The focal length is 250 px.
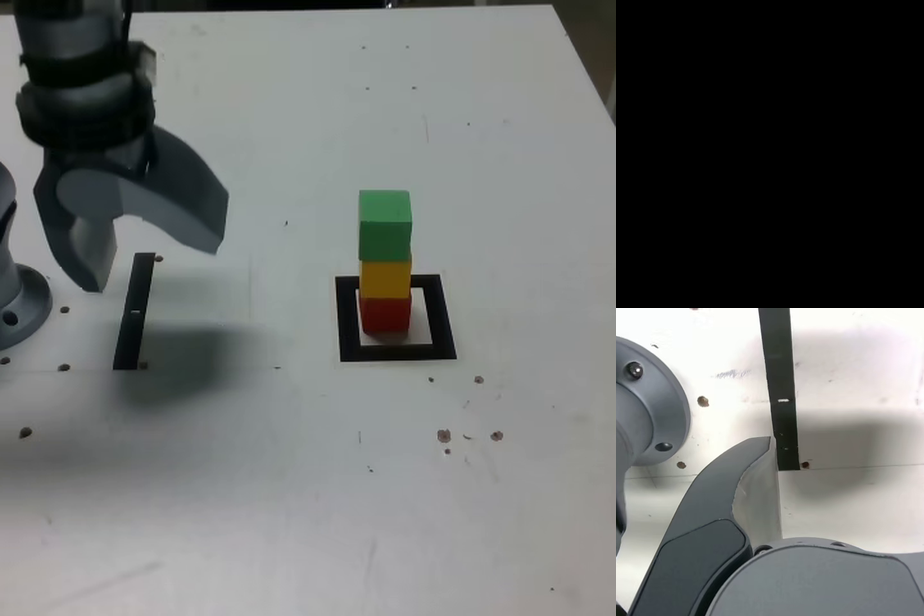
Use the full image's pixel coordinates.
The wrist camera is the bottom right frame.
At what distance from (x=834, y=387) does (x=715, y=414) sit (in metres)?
0.10

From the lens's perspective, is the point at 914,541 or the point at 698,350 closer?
the point at 698,350

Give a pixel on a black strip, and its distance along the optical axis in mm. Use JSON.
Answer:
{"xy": [781, 392], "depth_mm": 190}

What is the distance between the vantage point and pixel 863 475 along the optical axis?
0.765ft

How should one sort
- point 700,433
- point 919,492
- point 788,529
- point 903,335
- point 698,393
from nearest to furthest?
point 903,335 → point 698,393 → point 700,433 → point 919,492 → point 788,529

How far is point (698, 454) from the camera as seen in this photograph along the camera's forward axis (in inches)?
8.92

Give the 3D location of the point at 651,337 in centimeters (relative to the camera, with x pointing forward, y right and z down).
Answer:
(17.1, -8.1, -8.5)

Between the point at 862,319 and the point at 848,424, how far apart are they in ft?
0.25

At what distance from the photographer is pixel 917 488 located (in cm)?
23.9

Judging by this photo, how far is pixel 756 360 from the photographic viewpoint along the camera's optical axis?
0.18m

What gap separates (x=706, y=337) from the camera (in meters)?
0.17

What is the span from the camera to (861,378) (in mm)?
181

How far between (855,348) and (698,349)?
108 millimetres

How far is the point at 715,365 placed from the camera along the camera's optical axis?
180 millimetres

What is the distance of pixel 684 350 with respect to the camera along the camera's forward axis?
17.5cm

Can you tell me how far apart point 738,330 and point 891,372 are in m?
0.11

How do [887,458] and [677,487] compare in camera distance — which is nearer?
[887,458]

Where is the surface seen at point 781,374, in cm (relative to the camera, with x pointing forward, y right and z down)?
(18.2, 0.9, -6.4)
